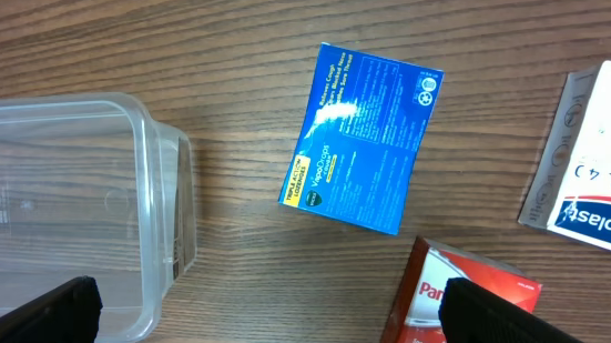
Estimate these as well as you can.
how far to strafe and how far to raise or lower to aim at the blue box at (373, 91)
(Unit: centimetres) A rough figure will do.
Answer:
Jog 7 centimetres right and 2 centimetres up.
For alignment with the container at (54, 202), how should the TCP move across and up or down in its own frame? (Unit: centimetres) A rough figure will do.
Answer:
The alignment correction needed for the container at (54, 202) in the gripper frame is 18 centimetres left and 8 centimetres down.
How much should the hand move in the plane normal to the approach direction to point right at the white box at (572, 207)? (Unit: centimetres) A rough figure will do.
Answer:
Aligning the claw with the white box at (572, 207) in the gripper's frame takes 18 centimetres right and 4 centimetres down.
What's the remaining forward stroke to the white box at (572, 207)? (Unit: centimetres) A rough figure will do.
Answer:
11 centimetres ahead.
